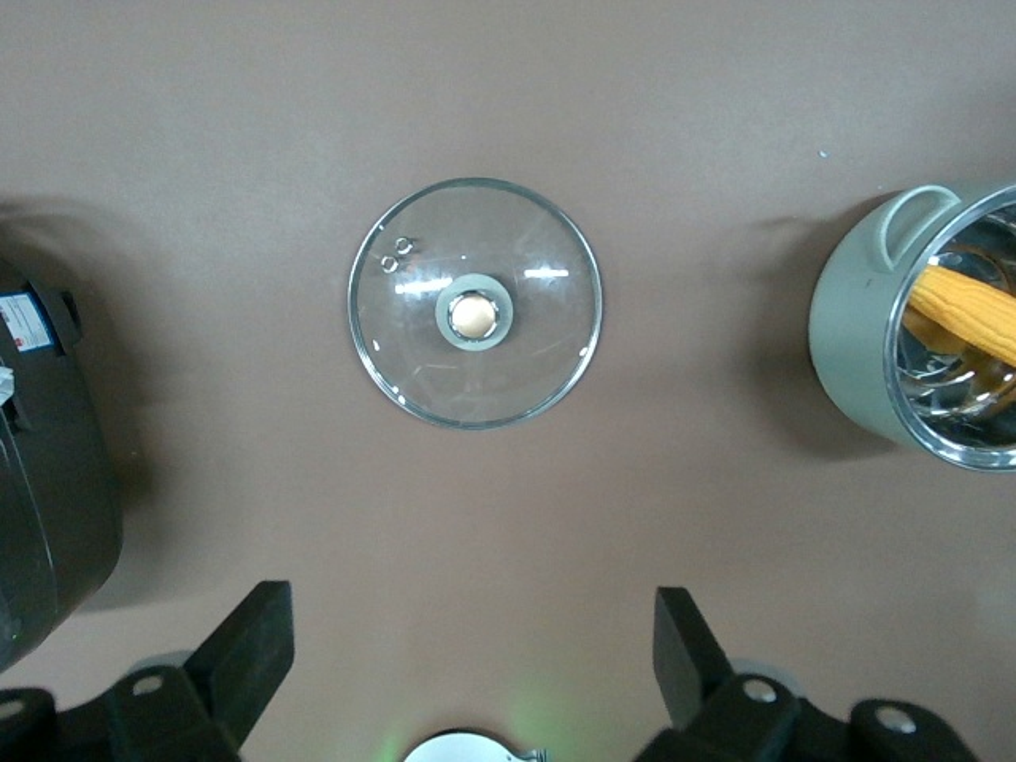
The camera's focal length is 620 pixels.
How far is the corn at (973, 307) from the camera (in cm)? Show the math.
Actual size ≈ 4.9 cm
Endpoints: (957, 339), (986, 284)
Size in pixels = √((986 - 957)² + (339 - 284)²) = 62 px
Distance = focal length × actual size / size in pixels = 620 × 4.9 / 62 = 49.0 cm
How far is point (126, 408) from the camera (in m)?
0.594
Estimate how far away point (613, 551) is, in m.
0.655
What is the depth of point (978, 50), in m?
0.559
